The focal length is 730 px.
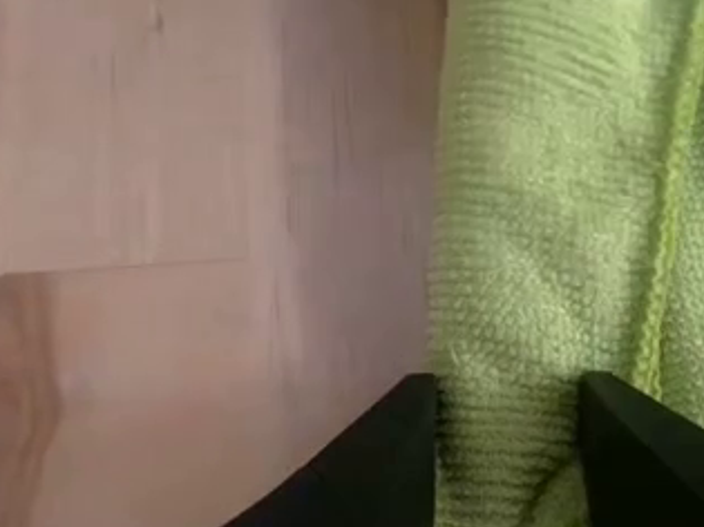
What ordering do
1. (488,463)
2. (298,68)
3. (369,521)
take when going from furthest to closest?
(298,68)
(488,463)
(369,521)

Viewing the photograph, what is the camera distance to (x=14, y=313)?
12.5 cm

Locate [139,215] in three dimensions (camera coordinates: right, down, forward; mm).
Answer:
(-35, -8, 127)

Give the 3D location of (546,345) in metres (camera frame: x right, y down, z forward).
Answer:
(0.029, 0.012, 0.106)

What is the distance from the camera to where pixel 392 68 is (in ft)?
0.423

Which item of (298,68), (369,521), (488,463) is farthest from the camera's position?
(298,68)

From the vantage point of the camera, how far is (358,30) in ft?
0.431

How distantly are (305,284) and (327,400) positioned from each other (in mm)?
19

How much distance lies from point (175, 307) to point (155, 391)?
0.046 feet

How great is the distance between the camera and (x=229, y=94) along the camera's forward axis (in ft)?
0.428

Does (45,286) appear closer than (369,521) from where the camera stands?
No

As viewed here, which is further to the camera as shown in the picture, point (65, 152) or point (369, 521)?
point (65, 152)

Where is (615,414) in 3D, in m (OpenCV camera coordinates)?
(0.032, 0.018, 0.084)

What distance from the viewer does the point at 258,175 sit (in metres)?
0.127

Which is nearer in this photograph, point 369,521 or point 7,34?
point 369,521

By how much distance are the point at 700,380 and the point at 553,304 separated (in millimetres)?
26

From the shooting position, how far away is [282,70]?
0.429 ft

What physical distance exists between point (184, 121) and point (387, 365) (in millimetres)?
55

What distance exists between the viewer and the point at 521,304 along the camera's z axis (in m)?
0.108

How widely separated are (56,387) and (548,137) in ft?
0.290

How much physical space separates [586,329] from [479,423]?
0.073 feet

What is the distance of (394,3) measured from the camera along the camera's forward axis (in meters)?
0.132

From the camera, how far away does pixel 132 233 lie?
0.126 meters
